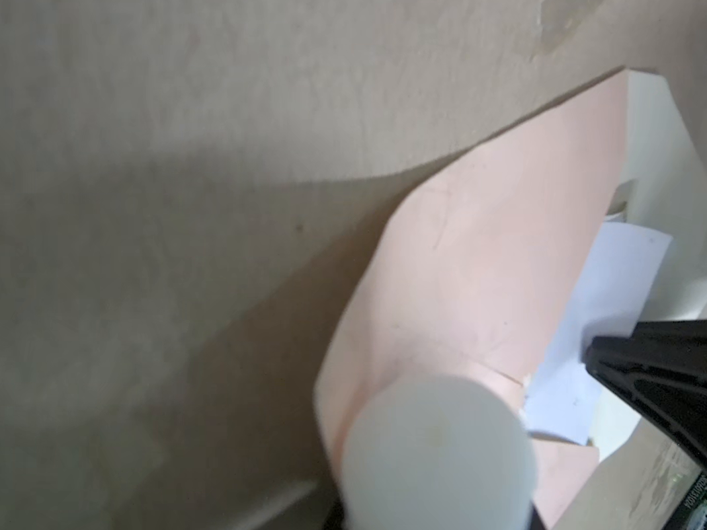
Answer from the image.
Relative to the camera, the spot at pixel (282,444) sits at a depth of 0.08 m.
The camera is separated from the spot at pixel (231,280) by 0.07 m.
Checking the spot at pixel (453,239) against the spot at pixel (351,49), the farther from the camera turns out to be the spot at pixel (453,239).
